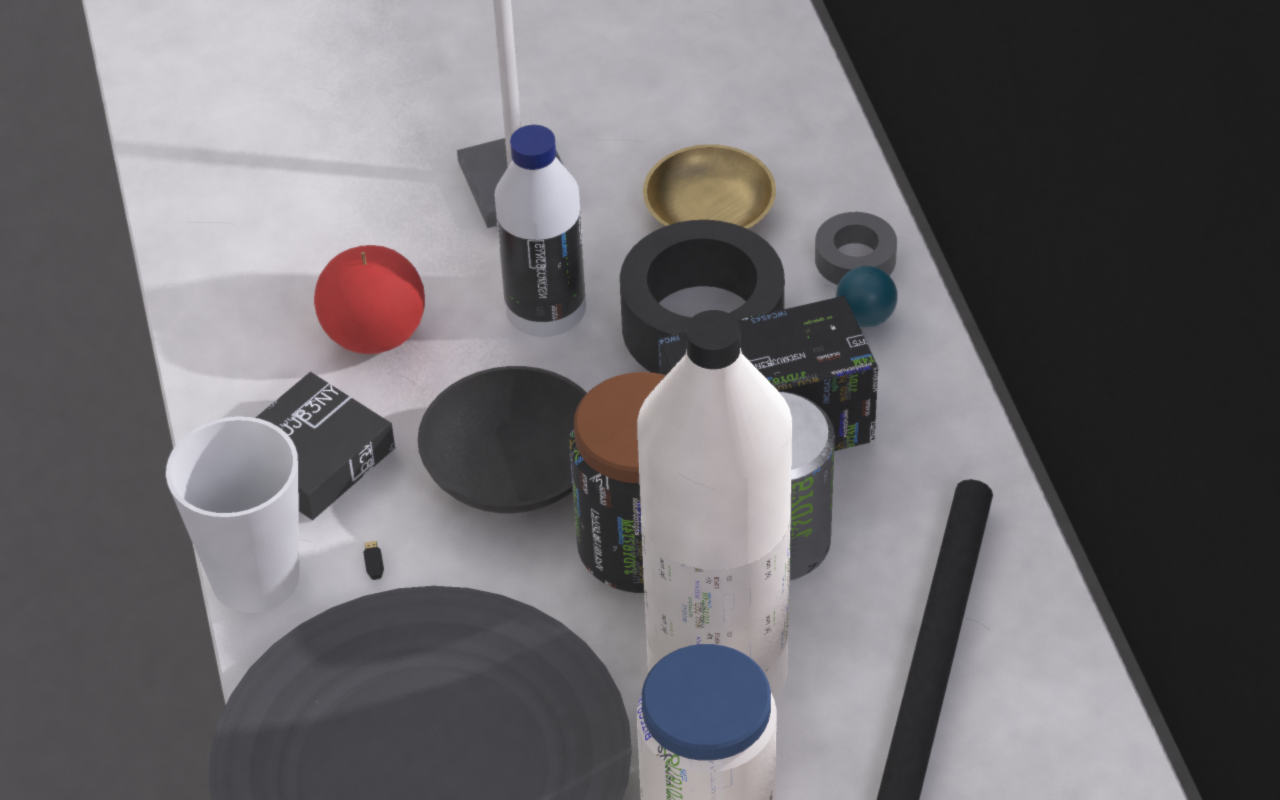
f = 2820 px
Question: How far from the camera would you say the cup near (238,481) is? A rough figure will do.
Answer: 1.8 m

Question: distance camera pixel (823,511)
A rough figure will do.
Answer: 1.8 m

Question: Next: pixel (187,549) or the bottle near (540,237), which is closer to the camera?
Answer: The bottle near (540,237)

